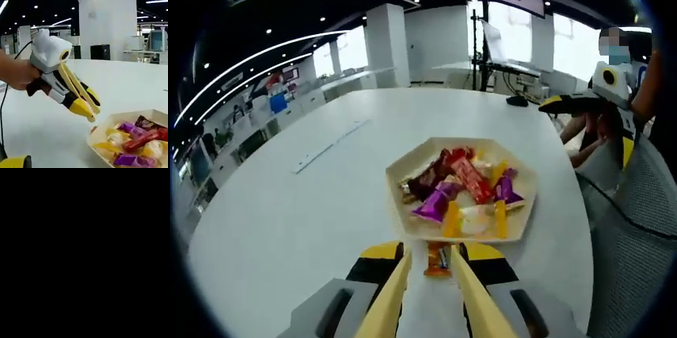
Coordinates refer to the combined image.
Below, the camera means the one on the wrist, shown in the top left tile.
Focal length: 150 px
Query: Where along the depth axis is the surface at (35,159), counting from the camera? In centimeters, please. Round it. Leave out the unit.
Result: 26
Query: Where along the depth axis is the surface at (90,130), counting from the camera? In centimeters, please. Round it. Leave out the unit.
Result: 35
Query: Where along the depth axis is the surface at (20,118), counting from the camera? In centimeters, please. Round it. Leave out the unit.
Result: 45
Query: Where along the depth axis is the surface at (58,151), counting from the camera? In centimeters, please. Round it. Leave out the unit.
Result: 29
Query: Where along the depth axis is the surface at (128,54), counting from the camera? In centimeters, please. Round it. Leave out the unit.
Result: 326
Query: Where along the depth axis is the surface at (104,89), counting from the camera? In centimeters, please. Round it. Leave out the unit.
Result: 64
